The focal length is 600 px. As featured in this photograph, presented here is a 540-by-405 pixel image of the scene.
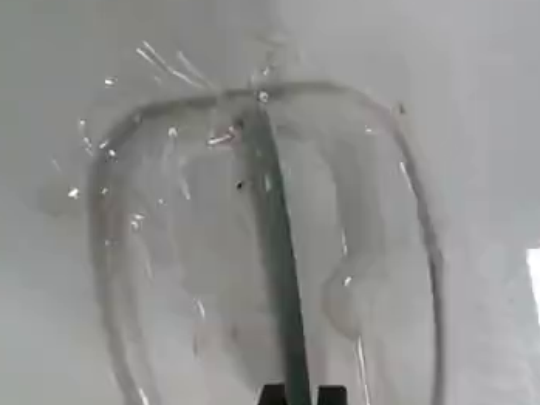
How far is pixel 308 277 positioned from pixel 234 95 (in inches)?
2.35

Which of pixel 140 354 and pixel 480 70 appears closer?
pixel 480 70

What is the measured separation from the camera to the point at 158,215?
0.191 metres

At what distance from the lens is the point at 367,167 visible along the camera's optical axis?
0.579ft

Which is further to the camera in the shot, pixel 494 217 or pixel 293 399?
pixel 494 217

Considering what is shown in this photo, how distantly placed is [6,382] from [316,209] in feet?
0.398

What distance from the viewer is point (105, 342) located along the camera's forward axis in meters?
0.206

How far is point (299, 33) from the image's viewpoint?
0.171 metres

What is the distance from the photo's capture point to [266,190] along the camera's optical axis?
0.182m

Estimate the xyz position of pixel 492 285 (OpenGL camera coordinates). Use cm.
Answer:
(6.7, -2.5, -17.4)

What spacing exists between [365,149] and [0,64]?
0.113 m

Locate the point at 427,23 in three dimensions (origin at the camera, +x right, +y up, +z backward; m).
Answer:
(0.044, 0.050, -0.162)

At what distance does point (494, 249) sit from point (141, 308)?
113 millimetres

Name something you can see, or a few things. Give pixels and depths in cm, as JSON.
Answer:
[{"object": "handle", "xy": [276, 234], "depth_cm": 18.3}]

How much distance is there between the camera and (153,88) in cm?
18.9

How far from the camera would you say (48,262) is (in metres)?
0.202

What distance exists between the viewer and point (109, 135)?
19.2 cm

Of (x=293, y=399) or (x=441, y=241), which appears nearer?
(x=293, y=399)
